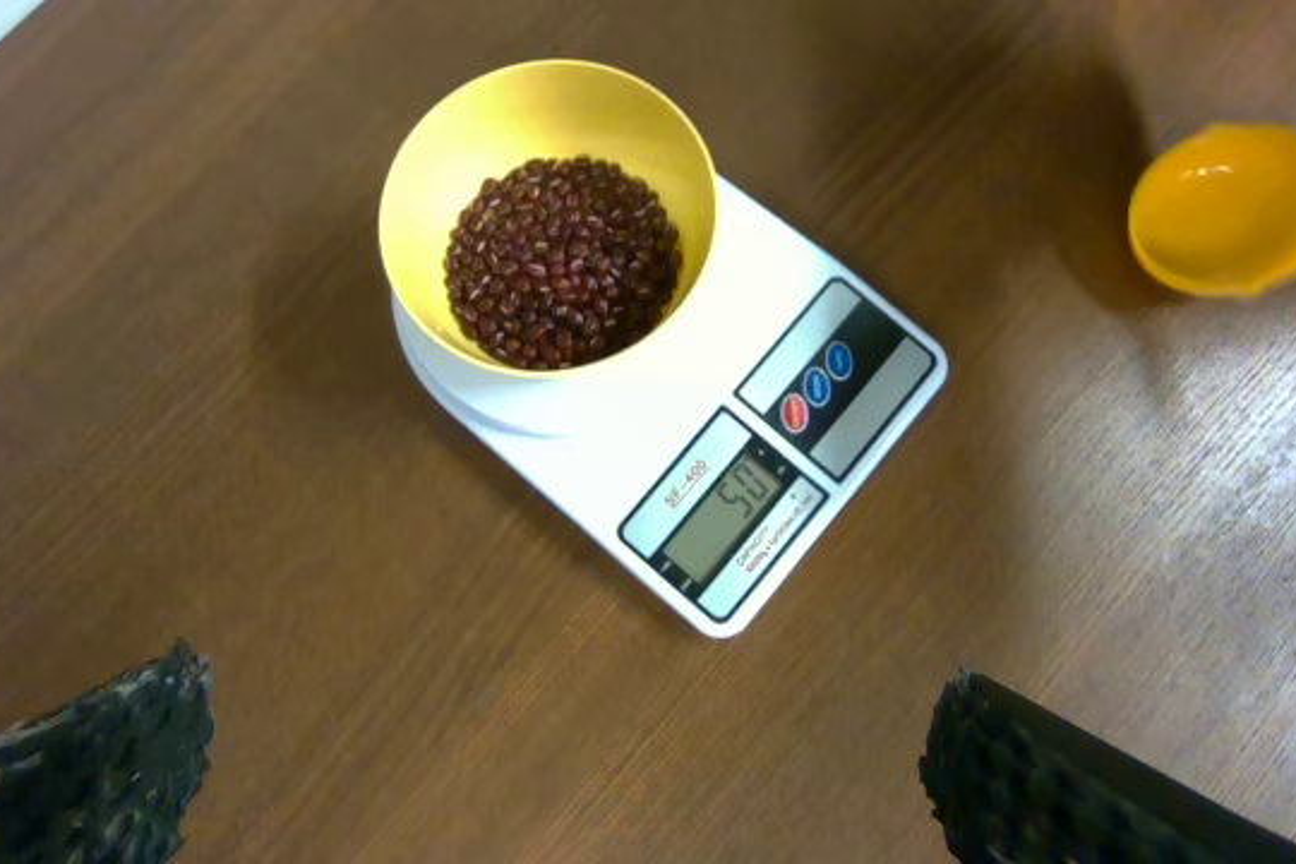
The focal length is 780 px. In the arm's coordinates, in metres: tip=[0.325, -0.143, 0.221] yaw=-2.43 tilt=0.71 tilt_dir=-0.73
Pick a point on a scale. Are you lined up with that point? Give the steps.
Scale: pixel (702, 457)
Where the gripper would land if lowered straight down: (640, 656)
Error right in the picture ≈ 0.026 m
Error up in the picture ≈ 0.077 m
Picture right, in the arm's axes = (cos(yaw), sin(yaw)) = (cos(-2.43), sin(-2.43)) = (-0.757, -0.653)
Picture up, in the arm's axes = (-sin(yaw), cos(yaw)) = (0.653, -0.757)
Move = error right * picture right + error up * picture up = 0.026 * (-0.757, -0.653) + 0.077 * (0.653, -0.757) = (0.031, -0.075) m
Target = tip + move = (0.325, -0.143) + (0.031, -0.075) = (0.356, -0.218) m
Distance to move = sqrt(0.031^2 + (-0.075)^2) = 0.081 m
Lined up (within 0.02 m)? 0.081 >= 0.02, so no
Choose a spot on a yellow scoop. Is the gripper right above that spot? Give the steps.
Yellow scoop: pixel (1239, 205)
Where the gripper would land if lowered straight down: (640, 656)
Error right in the picture ≈ 0.246 m
Error up in the picture ≈ 0.180 m
Picture right, in the arm's axes = (cos(yaw), sin(yaw)) = (cos(-2.43), sin(-2.43)) = (-0.757, -0.653)
Picture up, in the arm's axes = (-sin(yaw), cos(yaw)) = (0.653, -0.757)
Move = error right * picture right + error up * picture up = 0.246 * (-0.757, -0.653) + 0.180 * (0.653, -0.757) = (-0.069, -0.297) m
Target = tip + move = (0.325, -0.143) + (-0.069, -0.297) = (0.256, -0.440) m
Distance to move = sqrt((-0.069)^2 + (-0.297)^2) = 0.305 m
Lined up (within 0.02 m)? 0.305 >= 0.02, so no
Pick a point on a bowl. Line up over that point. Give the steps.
Bowl: pixel (546, 109)
Where the gripper would land if lowered straight down: (640, 656)
Error right in the picture ≈ -0.032 m
Error up in the picture ≈ 0.203 m
Picture right, in the arm's axes = (cos(yaw), sin(yaw)) = (cos(-2.43), sin(-2.43)) = (-0.757, -0.653)
Picture up, in the arm's axes = (-sin(yaw), cos(yaw)) = (0.653, -0.757)
Move = error right * picture right + error up * picture up = -0.032 * (-0.757, -0.653) + 0.203 * (0.653, -0.757) = (0.157, -0.133) m
Target = tip + move = (0.325, -0.143) + (0.157, -0.133) = (0.482, -0.276) m
Distance to move = sqrt(0.157^2 + (-0.133)^2) = 0.206 m
Lined up before the move (within 0.02 m)? 0.206 >= 0.02, so no
